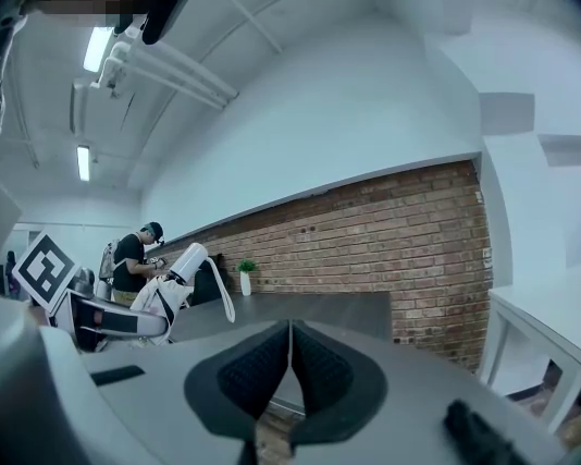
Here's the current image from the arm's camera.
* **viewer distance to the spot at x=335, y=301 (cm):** 86.0
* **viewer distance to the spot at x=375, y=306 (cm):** 67.9
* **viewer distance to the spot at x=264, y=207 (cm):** 126.4
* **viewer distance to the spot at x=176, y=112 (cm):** 189.7
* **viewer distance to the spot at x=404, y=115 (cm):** 72.6
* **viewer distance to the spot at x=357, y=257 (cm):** 96.4
